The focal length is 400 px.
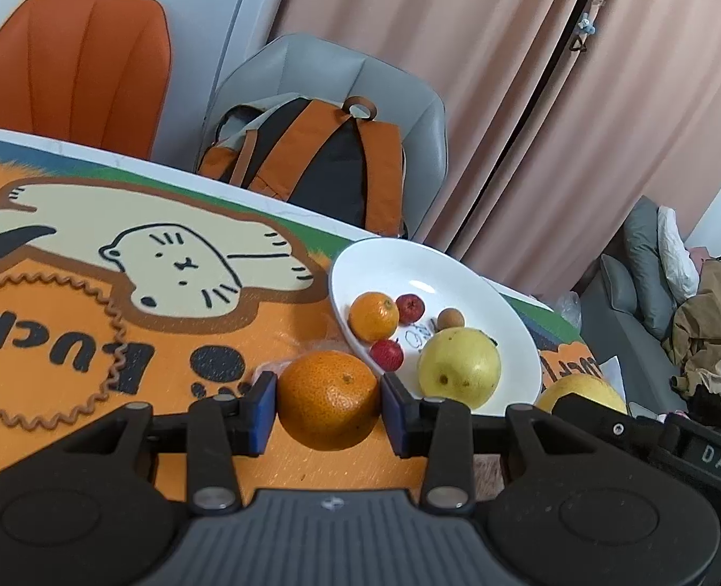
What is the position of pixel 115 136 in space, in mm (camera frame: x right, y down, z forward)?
(-563, -364, 744)

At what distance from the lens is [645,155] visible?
57.85 inches

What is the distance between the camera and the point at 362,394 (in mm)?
132

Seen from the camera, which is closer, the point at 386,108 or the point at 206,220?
the point at 206,220

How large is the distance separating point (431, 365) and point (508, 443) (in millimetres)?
174

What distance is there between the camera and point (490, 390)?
262 mm

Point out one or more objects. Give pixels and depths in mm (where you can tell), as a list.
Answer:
- small brown round fruit (450, 317)
- grey chair (388, 85): 733 mm
- held pear (583, 393)
- small mandarin (374, 316): 294 mm
- orange chair (78, 63): 624 mm
- desk (40, 427): 157 mm

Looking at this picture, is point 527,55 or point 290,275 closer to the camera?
point 290,275

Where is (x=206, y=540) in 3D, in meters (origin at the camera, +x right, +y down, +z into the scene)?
(-0.022, 0.037, 0.047)

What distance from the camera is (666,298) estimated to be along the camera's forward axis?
5.194 feet

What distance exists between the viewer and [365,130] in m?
0.68

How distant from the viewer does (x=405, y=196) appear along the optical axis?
732 mm

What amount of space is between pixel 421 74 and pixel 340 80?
0.70 meters

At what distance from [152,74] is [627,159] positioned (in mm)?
1889

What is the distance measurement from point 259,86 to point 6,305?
62.9 cm

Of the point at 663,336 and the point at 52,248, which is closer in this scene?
the point at 52,248

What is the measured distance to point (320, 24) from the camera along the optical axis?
1148mm

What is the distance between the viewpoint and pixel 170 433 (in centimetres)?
8.7
